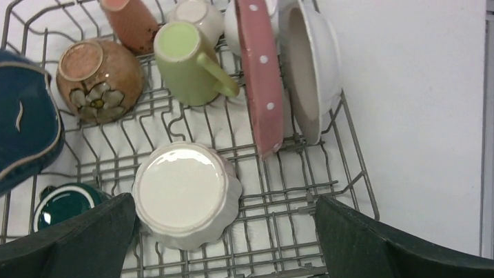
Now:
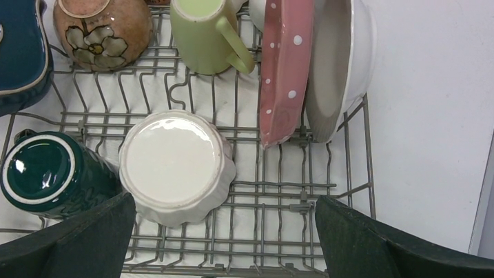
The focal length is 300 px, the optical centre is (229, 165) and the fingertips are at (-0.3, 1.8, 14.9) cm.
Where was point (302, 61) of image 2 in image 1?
[272, 76]
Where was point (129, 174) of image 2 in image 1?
[144, 208]
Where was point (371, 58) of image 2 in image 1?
[339, 61]
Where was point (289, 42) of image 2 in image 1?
[257, 62]
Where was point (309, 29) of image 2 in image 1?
[272, 48]
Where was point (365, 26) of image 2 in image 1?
[324, 32]
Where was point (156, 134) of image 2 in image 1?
[163, 168]
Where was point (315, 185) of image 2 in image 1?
[318, 185]
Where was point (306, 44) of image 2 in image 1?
[272, 61]
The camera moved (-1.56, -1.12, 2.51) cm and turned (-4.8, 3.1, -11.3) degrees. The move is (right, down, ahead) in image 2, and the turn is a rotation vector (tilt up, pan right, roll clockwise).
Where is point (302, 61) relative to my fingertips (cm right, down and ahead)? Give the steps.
In image 1: (272, 76)
Lens distortion: small
Without the rotation = (272, 76) rotated by (4.8, -3.1, 11.3) degrees = (276, 58)
Shift in x = 276 - 302 = -26 px
Pixels from centre = 276 - 229 = 47 px
Depth = (focal length * move right - pixels from centre * move ahead) / shift = (300 * (-1.56) - 47 * 2.51) / (-26) = (-468 - 117.97) / (-26) = -585.97 / (-26) = 22.5 cm
Right of the camera = (x - centre x) * depth / focal length = (302 - 229) * 22.5 / 300 = 5.5 cm
Down from the camera = (y - centre y) * depth / focal length = (61 - 165) * 22.5 / 300 = -7.8 cm
From the fingertips = (right, down, depth) - fingertips = (5.5, -7.8, 22.5) - (-0.3, 1.8, 14.9) = (5.8, -9.6, 7.6) cm
Between the fingers? no
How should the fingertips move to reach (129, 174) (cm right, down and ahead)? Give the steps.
In image 1: (144, 208)
Lens distortion: small
Without the rotation = (144, 208) rotated by (4.8, -3.1, 11.3) degrees = (122, 164)
Shift in y = 164 - 174 = -10 px
Pixels from centre = 164 - 165 = -1 px
Depth = (focal length * move down - pixels from centre * move ahead) / shift = (300 * (-1.12) - (-1) * 2.51) / (-10) = (-336 - (-2.51)) / (-10) = -333.49 / (-10) = 33.3 cm
Right of the camera = (x - centre x) * depth / focal length = (129 - 229) * 33.3 / 300 = -11.1 cm
Down from the camera = (y - centre y) * depth / focal length = (174 - 165) * 33.3 / 300 = 1.0 cm
From the fingertips = (right, down, depth) - fingertips = (-11.1, 1.0, 33.3) - (-0.3, 1.8, 14.9) = (-10.8, -0.8, 18.4) cm
Between the fingers? no
